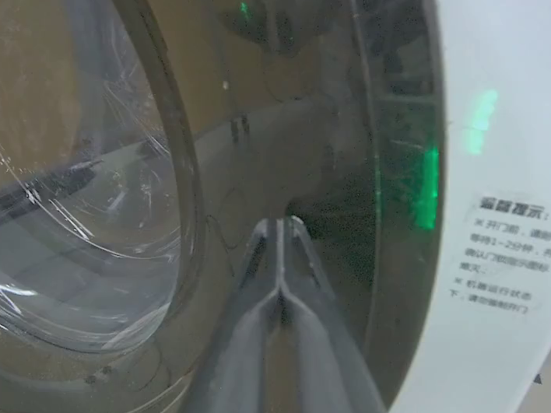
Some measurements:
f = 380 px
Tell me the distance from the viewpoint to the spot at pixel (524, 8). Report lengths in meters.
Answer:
0.11
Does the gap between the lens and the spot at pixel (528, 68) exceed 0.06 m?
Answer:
yep
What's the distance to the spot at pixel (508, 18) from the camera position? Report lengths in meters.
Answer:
0.11
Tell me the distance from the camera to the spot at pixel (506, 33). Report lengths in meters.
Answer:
0.11
